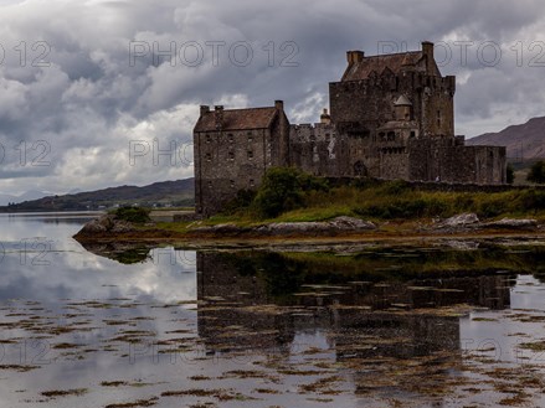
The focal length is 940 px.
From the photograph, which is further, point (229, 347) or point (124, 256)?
point (124, 256)

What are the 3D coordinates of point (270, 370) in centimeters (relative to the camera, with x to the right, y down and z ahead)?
(-5, 360, 2050)

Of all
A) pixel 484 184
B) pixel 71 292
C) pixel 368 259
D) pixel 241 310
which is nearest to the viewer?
pixel 241 310

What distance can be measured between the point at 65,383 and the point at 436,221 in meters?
51.5

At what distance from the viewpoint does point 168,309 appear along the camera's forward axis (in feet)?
105

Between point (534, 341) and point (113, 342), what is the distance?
421 inches

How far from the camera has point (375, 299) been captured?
31746mm

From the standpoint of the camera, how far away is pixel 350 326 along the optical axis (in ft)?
85.7

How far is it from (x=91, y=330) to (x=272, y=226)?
1722 inches

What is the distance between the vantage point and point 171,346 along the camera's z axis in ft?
78.4

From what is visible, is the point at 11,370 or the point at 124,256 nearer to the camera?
the point at 11,370

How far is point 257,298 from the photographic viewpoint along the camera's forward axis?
33.3 m

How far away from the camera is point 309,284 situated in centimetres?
3695

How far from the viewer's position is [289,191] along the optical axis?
73.5 meters

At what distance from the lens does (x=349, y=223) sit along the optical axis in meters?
69.1

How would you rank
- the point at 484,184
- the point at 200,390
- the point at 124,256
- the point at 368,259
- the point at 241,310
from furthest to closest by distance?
the point at 484,184, the point at 124,256, the point at 368,259, the point at 241,310, the point at 200,390

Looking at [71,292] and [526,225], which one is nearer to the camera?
[71,292]

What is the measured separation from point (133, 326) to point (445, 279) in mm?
14347

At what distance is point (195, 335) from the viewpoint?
25.7m

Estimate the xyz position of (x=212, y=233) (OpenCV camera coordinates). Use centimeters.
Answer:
(-469, 235, 7428)

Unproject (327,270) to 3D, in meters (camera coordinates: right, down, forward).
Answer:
(2.44, 3.00, 42.38)

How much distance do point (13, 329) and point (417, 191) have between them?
49110mm

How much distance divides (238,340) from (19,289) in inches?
771
